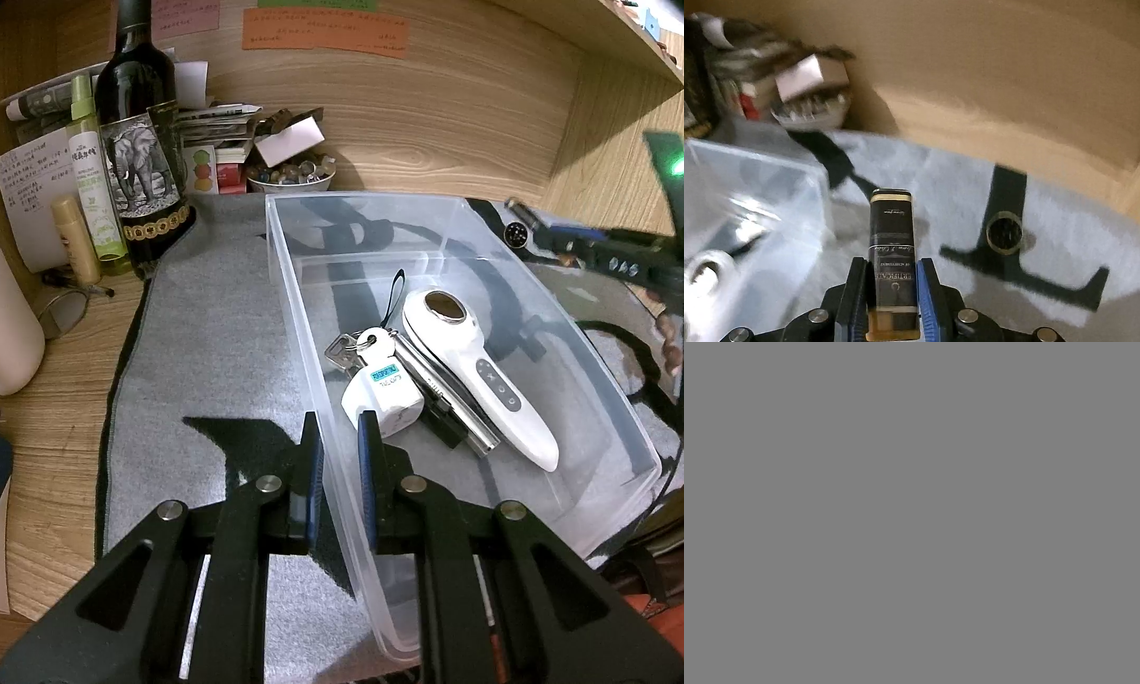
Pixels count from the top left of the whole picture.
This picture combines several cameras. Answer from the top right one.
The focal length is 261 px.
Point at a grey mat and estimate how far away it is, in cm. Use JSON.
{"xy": [1087, 261], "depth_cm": 19.5}
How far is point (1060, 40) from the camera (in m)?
0.203
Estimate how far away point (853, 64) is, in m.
0.327
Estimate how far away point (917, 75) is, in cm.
30.7
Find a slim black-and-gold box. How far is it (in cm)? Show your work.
Location: (892, 253)
Endpoints: (870, 265), (915, 265)
Span in pixels = 915 - 870 = 45 px
True span ≈ 2.1 cm
Depth = focal length · true span / span in pixels = 261 · 2.1 / 45 = 12.2 cm
